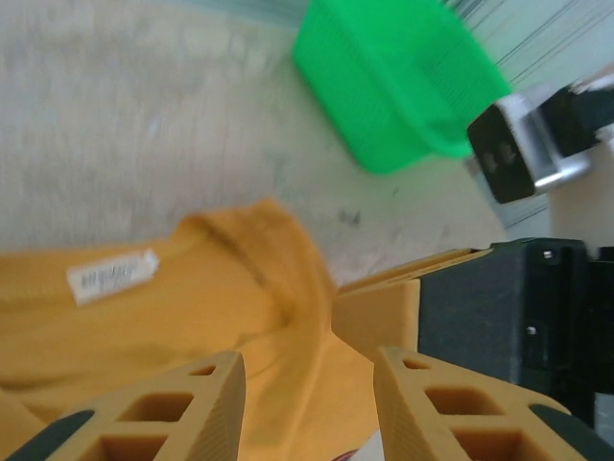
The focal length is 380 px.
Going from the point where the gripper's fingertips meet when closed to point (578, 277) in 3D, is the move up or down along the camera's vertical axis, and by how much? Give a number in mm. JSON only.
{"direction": "up", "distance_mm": 18}

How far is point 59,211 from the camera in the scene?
225mm

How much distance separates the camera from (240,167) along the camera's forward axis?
0.325 m

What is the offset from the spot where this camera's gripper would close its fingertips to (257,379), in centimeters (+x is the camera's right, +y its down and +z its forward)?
(-2.9, 5.8, 13.4)

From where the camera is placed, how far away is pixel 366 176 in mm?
426

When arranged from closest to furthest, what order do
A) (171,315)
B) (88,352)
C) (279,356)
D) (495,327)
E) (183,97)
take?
1. (495,327)
2. (88,352)
3. (171,315)
4. (279,356)
5. (183,97)

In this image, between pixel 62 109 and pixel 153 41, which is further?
pixel 153 41

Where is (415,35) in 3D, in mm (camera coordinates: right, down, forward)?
(184, -314, 605)

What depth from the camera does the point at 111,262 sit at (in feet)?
0.700

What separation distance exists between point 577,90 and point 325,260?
227mm

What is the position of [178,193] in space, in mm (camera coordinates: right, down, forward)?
(-93, -26, 278)

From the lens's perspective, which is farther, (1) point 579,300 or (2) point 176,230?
(2) point 176,230

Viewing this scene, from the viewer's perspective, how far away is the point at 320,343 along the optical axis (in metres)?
0.253

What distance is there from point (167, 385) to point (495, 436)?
59mm

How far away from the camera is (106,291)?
0.672 ft

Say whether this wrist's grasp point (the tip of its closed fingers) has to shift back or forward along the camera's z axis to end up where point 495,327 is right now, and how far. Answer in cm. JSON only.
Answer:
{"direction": "forward", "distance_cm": 2.4}

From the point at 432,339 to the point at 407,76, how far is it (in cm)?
58.5

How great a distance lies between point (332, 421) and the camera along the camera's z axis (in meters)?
0.245

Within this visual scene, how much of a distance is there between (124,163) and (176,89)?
3.84 inches

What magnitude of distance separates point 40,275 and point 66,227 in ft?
0.139

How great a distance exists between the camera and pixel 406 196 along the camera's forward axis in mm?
454

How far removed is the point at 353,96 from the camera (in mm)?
382

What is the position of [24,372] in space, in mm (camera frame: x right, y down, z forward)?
(-126, 65, 167)

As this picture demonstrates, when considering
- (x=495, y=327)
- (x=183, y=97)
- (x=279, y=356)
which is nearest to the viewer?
(x=495, y=327)

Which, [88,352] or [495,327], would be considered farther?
[88,352]

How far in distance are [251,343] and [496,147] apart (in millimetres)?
172

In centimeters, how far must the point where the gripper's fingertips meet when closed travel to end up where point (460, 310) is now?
5.7
